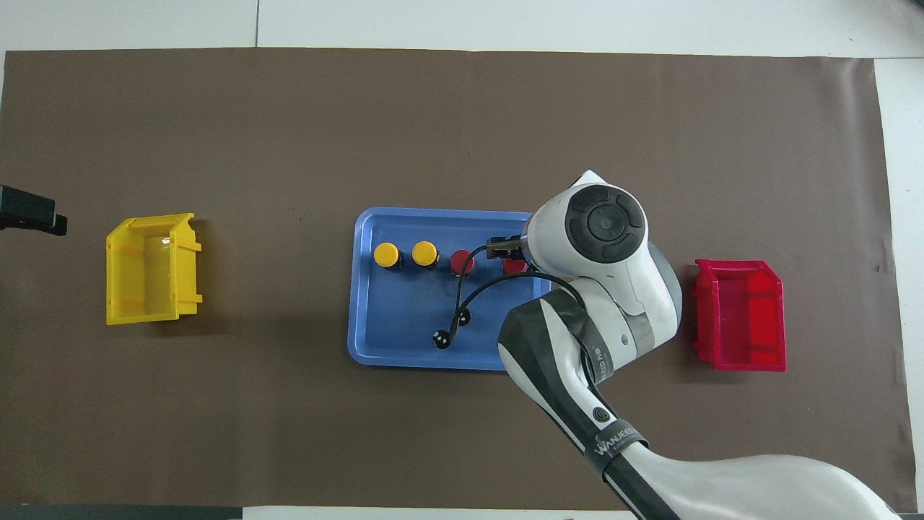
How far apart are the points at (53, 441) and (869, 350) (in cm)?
137.5
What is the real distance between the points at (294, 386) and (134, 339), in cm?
28.5
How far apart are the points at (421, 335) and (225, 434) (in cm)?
35.9
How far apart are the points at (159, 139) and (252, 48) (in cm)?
23.3
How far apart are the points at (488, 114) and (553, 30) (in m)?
0.201
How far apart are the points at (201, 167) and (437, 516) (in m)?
0.724
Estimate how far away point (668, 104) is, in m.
0.886
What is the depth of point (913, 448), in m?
0.813
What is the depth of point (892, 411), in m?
0.826
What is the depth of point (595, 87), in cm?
88.9
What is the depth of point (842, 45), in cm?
90.2
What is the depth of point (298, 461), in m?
0.817
